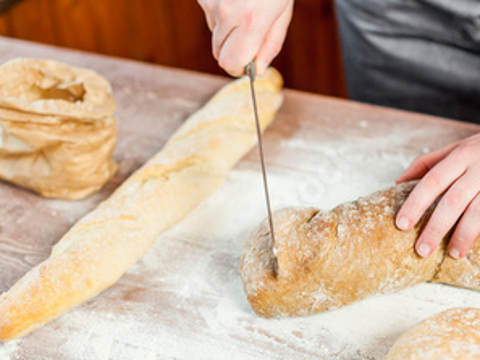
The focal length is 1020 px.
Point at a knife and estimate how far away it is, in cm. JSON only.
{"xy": [262, 165], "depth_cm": 97.0}
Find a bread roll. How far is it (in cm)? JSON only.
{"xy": [387, 257], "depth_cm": 95.8}
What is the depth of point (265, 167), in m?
1.16
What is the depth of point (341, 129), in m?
1.20
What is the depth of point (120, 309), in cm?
99.3
